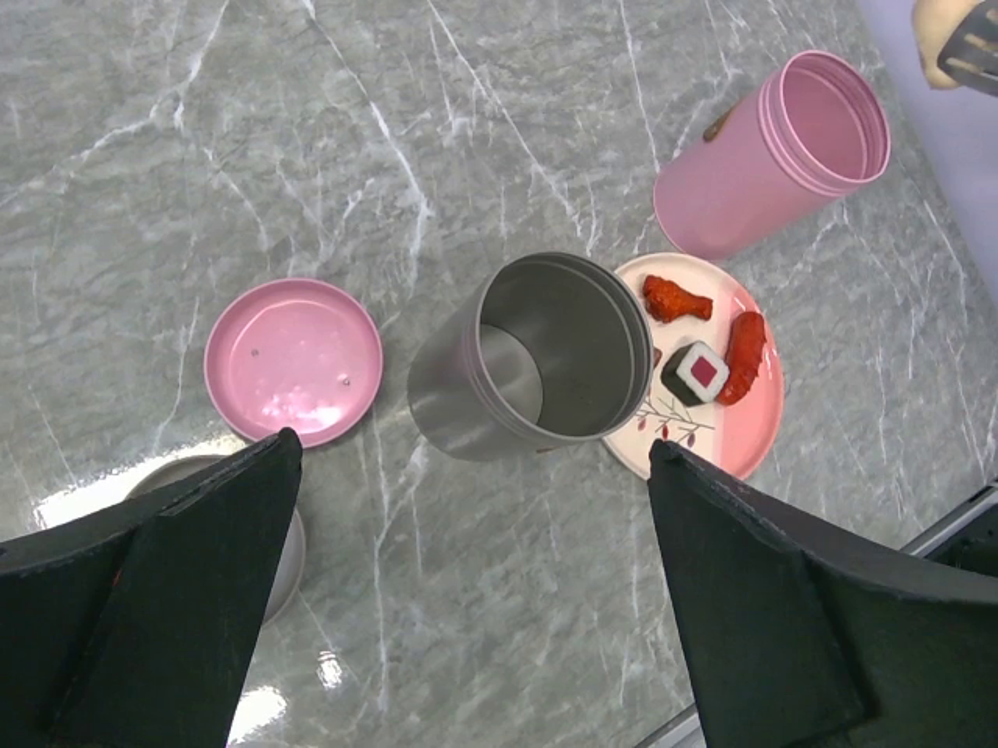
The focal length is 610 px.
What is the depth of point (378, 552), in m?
0.42
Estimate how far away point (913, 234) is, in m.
0.69
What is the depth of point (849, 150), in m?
0.48
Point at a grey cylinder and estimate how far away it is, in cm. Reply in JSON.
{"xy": [538, 366], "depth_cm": 47.3}
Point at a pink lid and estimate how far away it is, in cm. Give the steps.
Location: (292, 354)
Opposite edges: (205, 363), (381, 363)
Size in pixels = 381 − 205 = 176 px
True size ≈ 11.2 cm
Distance from the camera = focal length × true size ÷ size in pixels = 610 × 11.2 ÷ 176 = 38.8 cm
